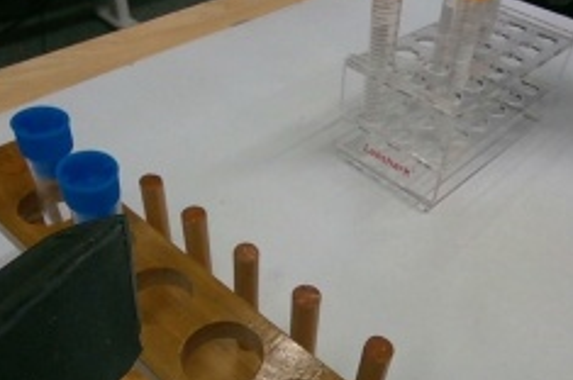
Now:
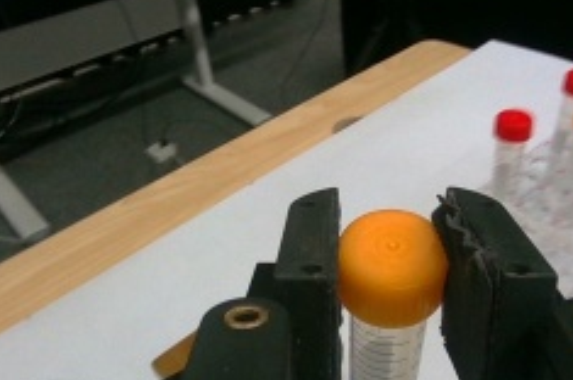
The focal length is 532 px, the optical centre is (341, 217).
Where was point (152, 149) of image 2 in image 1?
hidden
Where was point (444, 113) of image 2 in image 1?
[348, 18]
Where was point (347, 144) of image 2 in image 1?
[241, 37]
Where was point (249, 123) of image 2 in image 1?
hidden
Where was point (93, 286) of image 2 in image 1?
out of view
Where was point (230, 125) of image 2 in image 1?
hidden
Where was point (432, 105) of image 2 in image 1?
[336, 11]
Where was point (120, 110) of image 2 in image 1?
[23, 38]
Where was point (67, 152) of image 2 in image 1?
out of view
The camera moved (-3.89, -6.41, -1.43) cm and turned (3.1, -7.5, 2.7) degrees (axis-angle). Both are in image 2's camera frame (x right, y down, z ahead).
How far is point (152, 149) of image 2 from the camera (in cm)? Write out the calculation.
Match in image 1: hidden, so can't triangulate
Depth ≈ 162.4 cm
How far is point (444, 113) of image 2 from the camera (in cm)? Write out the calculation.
Match in image 1: (348, 18)
Lens distortion: small
With the camera's turn undone = (348, 18) rotated by (-3.1, 7.5, -2.7) degrees = (409, 47)
Disparity in y = 47 - 113 = -66 px
Pixels from centre = 47 - 217 = -170 px
Depth = (focal length · move down - pixels from centre · move ahead) / disparity = (532 · (-6.41) - (-170) · (-1.43)) / (-66) = (-3410.12 - 243.1) / (-66) = -3653.22 / (-66) = 55.4 cm
